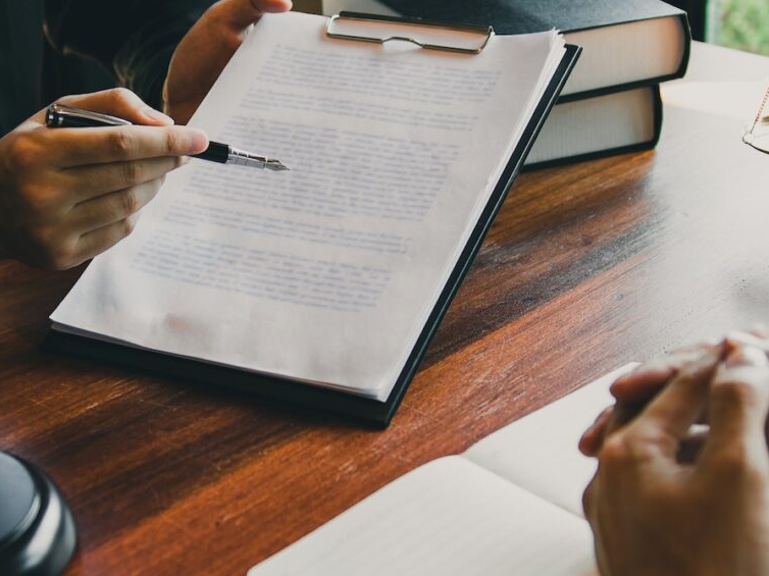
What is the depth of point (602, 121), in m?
1.334
